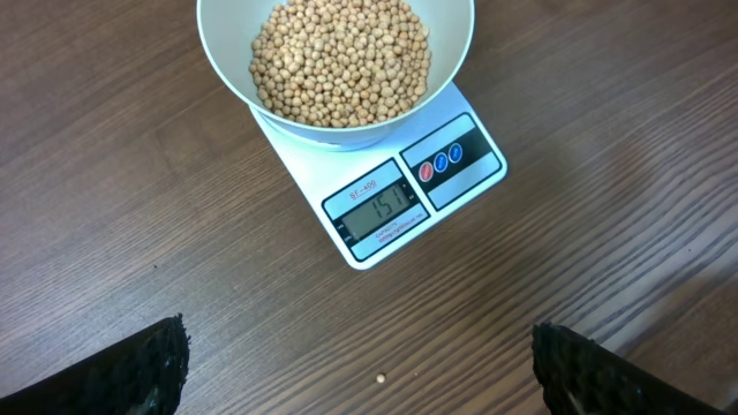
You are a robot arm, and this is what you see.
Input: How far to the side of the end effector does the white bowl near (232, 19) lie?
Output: 93 millimetres to the left
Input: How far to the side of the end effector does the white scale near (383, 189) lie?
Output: 11 millimetres to the right
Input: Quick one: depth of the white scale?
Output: About 290 millimetres
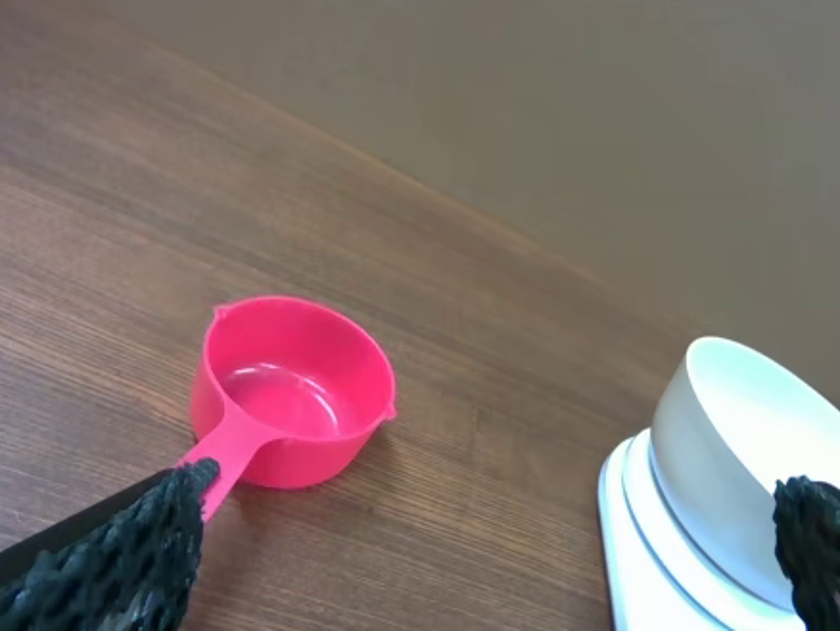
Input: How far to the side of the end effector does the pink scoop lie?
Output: 108 millimetres to the left
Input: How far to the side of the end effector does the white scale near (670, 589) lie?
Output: 85 millimetres to the right
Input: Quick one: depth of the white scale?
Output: About 316 millimetres
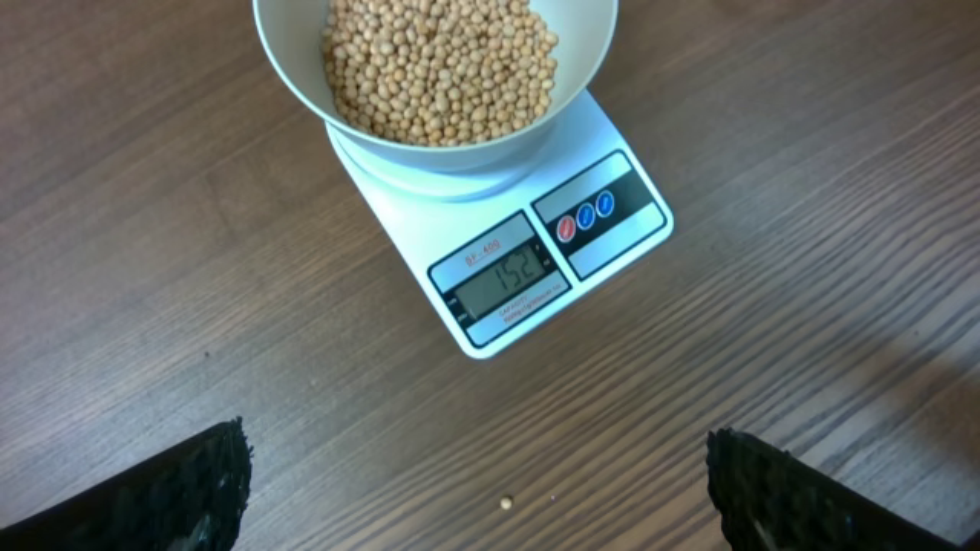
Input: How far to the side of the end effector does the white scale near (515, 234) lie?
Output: 14 millimetres to the right
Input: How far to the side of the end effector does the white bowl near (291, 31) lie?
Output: 96 millimetres to the left
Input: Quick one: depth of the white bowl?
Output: About 239 millimetres
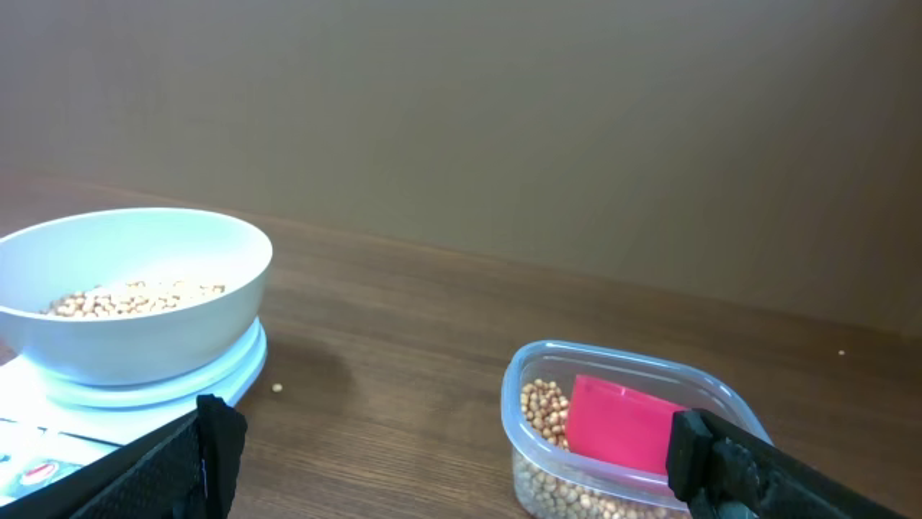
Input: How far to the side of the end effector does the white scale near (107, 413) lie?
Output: 216 millimetres to the left
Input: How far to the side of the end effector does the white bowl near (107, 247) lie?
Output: 273 millimetres to the left
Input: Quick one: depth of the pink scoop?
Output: About 269 millimetres
